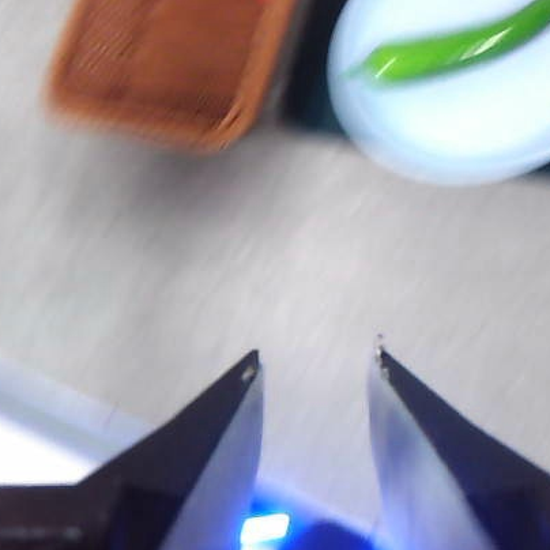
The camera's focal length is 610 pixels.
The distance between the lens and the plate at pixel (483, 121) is 42.1 cm.
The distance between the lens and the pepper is 40.7 cm.
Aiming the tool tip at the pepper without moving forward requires 10.5 cm to the right and 5.4 cm up.
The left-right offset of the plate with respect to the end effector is 11.4 cm to the right.
